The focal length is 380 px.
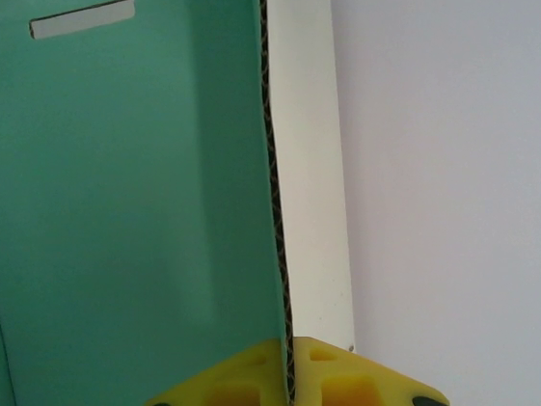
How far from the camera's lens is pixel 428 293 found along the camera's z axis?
15.26 inches

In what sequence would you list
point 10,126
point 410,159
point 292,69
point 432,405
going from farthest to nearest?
point 410,159 > point 292,69 > point 10,126 > point 432,405

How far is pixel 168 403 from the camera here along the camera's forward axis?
6.4 centimetres

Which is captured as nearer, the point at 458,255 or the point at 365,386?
the point at 365,386

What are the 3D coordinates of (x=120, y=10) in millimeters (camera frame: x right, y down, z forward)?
(-43, -55, 109)

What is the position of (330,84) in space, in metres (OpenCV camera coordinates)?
(0.065, -0.128, 0.409)

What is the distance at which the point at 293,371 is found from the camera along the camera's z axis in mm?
67

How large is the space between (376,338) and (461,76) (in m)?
0.291

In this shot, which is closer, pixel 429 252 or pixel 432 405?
pixel 432 405

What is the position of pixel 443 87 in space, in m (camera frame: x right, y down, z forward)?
(0.169, -0.113, 0.367)

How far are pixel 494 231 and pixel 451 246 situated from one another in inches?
1.60

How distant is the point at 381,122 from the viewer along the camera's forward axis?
401 mm

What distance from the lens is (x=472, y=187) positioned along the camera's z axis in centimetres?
36.0

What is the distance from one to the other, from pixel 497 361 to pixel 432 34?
32.8cm

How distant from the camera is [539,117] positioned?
1.075ft

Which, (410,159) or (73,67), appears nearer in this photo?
(73,67)

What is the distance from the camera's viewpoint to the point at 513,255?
1.133 feet

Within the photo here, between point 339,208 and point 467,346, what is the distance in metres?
0.192

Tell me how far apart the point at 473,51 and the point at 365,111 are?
11.5 cm

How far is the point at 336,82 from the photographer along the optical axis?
1.390ft

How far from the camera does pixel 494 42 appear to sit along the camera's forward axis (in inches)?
13.45

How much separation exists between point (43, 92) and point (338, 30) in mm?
375

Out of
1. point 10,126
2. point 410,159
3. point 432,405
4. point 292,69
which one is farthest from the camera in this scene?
point 410,159
